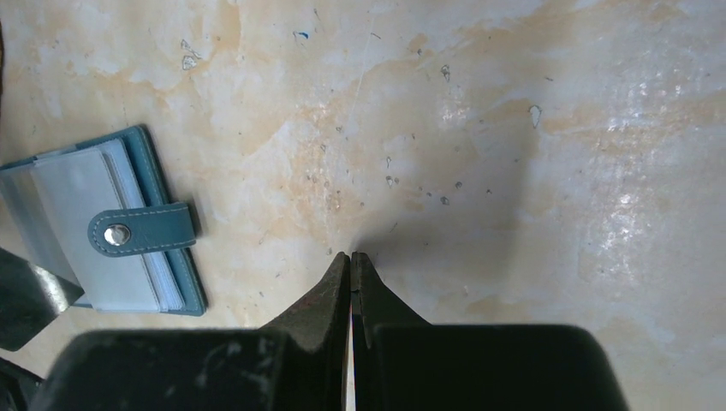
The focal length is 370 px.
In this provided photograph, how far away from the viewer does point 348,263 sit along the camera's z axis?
0.131m

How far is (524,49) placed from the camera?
0.106 metres

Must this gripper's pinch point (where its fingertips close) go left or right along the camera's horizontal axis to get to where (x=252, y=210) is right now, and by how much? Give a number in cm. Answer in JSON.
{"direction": "left", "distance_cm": 4.6}

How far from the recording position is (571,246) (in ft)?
0.385

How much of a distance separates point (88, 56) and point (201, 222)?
9.9 cm

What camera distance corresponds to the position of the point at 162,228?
0.555 ft

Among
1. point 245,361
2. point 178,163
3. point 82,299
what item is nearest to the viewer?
point 245,361

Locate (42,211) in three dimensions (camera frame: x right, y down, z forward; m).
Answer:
(-0.192, 0.002, 0.219)

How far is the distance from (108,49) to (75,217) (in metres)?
0.095

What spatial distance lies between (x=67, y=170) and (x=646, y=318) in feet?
0.874

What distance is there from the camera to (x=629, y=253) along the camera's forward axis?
11.1cm

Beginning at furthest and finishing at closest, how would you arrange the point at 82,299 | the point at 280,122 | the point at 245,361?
1. the point at 82,299
2. the point at 280,122
3. the point at 245,361

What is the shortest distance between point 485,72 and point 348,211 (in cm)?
7.0

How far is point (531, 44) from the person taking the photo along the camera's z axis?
0.345 ft

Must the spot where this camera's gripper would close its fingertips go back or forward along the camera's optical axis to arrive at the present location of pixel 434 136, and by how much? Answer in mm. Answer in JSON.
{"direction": "back", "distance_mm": 25}

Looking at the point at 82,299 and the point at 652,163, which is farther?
the point at 82,299

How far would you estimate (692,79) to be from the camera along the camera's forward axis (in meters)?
0.093

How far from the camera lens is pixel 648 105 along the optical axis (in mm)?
98

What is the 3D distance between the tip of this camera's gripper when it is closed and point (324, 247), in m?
0.016

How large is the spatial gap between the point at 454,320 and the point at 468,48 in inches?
3.82

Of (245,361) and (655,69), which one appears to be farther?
(655,69)

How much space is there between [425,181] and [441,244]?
0.024 meters

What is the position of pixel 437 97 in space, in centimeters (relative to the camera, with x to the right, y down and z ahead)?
(2.4, -3.6, 12.0)

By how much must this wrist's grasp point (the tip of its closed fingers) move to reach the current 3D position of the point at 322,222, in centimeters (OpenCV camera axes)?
(-1.3, -1.5, 0.5)

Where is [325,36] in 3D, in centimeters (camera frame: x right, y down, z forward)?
(-1.3, -6.0, 12.9)

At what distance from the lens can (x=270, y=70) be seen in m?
0.142
